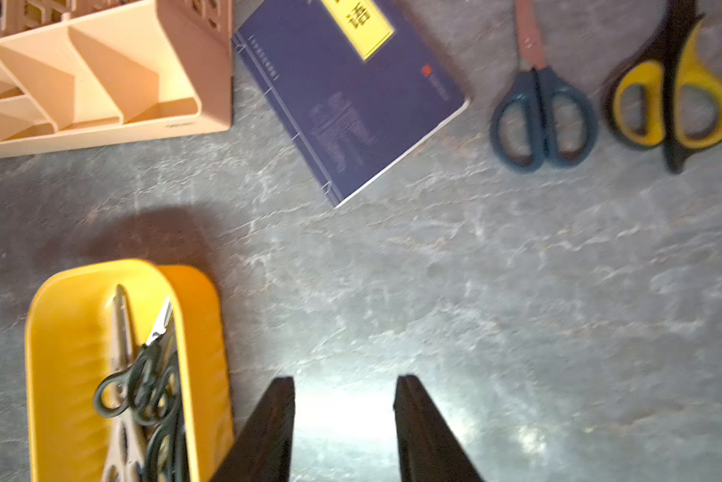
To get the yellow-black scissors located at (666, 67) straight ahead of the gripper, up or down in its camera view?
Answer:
up
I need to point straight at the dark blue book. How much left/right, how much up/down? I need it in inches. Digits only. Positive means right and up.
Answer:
[+0.6, +2.1]
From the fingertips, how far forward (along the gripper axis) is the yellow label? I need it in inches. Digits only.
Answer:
9.7
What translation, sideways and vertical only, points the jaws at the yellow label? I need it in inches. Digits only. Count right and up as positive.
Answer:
[+0.6, +4.0]
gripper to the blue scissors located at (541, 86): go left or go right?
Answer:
right
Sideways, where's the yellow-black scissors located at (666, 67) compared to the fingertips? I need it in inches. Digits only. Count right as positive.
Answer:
+8.5
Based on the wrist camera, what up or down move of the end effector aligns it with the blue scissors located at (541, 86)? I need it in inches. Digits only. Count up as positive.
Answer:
+2.3
